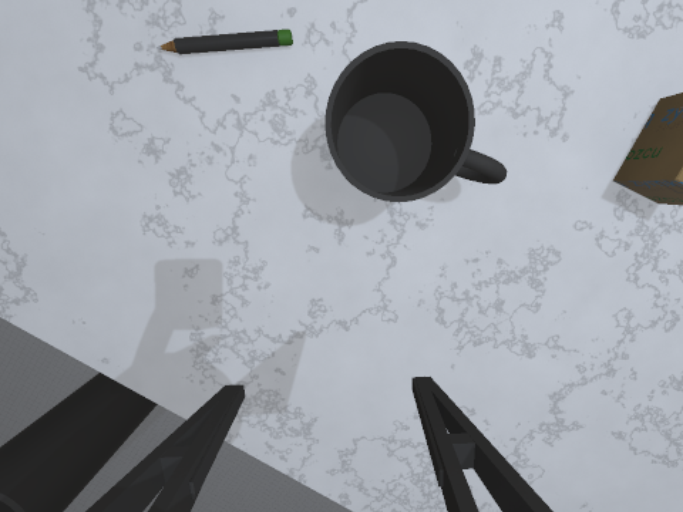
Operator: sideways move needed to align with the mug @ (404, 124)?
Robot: 4.6 cm to the right
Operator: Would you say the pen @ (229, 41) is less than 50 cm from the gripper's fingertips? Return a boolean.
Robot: true
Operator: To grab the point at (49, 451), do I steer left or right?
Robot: left
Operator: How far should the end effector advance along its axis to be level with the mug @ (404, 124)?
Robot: approx. 18.0 cm
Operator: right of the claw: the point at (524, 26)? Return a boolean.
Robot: true
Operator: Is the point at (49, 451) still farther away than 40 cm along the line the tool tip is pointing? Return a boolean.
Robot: false
